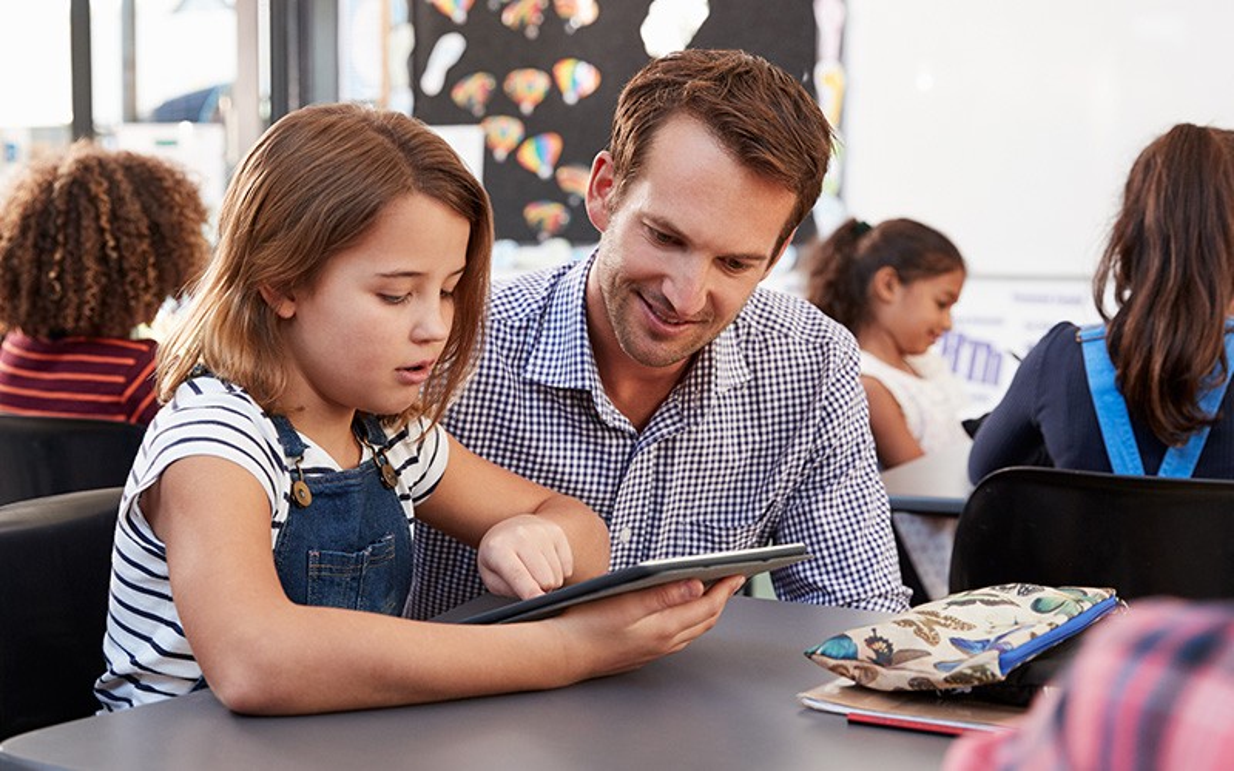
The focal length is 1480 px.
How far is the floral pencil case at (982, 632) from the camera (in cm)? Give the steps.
Opposite edges: (830, 672), (1121, 600)
True size ≈ 20.1 cm
Size in the image = sqrt((1121 - 830)^2 + (672 - 600)^2) = 300 px
Depth = focal length * true size / size in the image = 1480 * 20.1 / 300 = 99.2 cm
